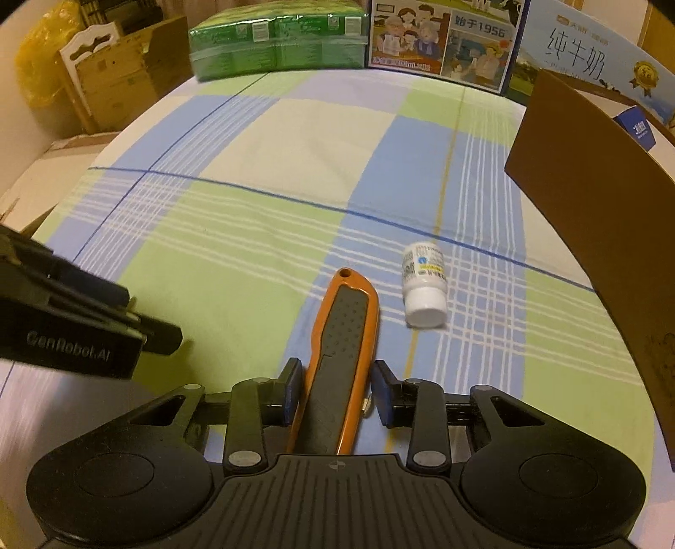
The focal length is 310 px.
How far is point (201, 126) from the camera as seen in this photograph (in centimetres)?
30.8

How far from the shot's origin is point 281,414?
9.4 cm

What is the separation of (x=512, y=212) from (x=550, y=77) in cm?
12.6

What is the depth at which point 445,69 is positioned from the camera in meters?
0.36

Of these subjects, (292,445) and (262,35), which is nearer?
(292,445)

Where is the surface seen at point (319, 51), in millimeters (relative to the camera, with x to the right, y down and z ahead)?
(-21, -350, 360)

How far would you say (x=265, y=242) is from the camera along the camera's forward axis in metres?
0.22

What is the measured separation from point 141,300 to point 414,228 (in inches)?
7.95

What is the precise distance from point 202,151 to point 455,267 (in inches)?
10.32

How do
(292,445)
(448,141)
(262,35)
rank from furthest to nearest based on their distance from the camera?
1. (262,35)
2. (448,141)
3. (292,445)

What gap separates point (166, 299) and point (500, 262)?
23.7cm

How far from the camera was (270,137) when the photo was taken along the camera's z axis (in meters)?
0.29

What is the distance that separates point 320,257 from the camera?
0.686 feet

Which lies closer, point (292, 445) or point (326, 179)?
point (292, 445)

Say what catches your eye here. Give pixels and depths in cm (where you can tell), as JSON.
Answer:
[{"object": "blue packet", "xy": [638, 128]}, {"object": "green wrapped pack", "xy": [274, 38], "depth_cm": 33.5}, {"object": "orange utility knife", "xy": [347, 320], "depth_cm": 14.8}, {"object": "brown cardboard box", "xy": [591, 190], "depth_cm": 17.2}, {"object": "small white bottle", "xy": [424, 287], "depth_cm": 17.1}]

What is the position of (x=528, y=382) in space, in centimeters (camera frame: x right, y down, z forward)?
(11.9, 5.5, 16.2)

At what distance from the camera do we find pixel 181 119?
32.1 cm

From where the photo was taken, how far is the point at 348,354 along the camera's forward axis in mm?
138
